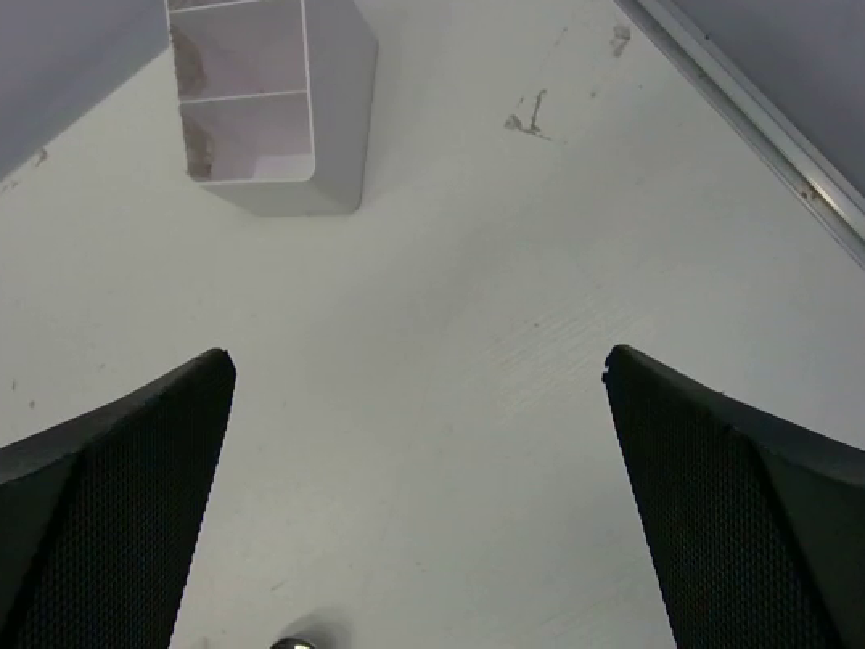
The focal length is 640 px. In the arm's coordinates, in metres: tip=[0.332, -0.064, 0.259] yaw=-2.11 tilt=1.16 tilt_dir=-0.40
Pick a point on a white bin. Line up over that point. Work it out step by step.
White bin: pixel (275, 47)
Where the gripper would land: (558, 406)
Gap right in the picture ≈ -0.159 m
Gap up in the picture ≈ 0.228 m
Picture right, in the arm's axes = (cos(yaw), sin(yaw)) = (cos(-2.11), sin(-2.11)) = (-0.513, -0.858)
Picture up, in the arm's axes = (-sin(yaw), cos(yaw)) = (0.858, -0.513)
Move = gap right × picture right + gap up × picture up = -0.159 × (-0.513, -0.858) + 0.228 × (0.858, -0.513) = (0.277, 0.019) m
Goal = tip + move = (0.332, -0.064) + (0.277, 0.019) = (0.609, -0.045) m
Distance to move = √(0.277² + 0.019²) = 0.278 m
Lined up to begin with (within 0.02 m)? 0.278 ≥ 0.02, so no
